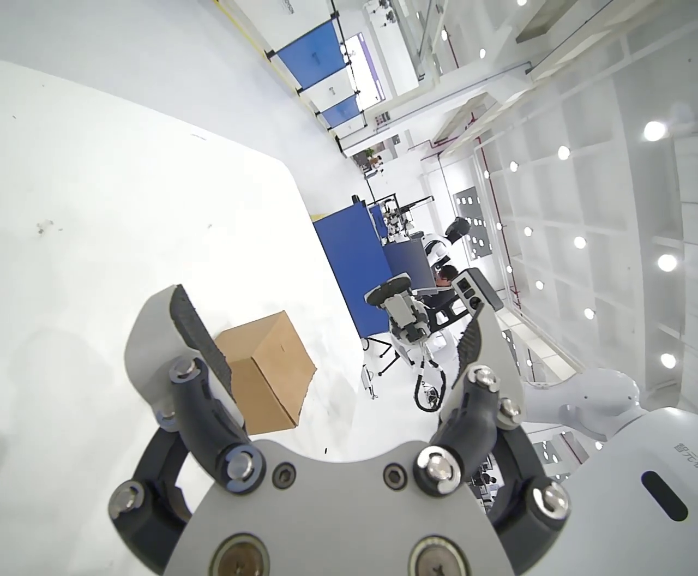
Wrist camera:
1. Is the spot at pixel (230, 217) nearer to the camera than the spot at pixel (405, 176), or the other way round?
The spot at pixel (230, 217)
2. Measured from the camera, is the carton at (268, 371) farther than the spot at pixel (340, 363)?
No
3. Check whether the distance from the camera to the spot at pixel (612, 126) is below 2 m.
No
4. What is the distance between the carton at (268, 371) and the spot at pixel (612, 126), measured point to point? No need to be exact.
Roughly 6.1 m
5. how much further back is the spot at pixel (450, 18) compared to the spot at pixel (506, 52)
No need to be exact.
Roughly 0.8 m
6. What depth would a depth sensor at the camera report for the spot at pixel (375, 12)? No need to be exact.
Roughly 5.2 m
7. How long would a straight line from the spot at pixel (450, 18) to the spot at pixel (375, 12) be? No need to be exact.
Roughly 1.6 m
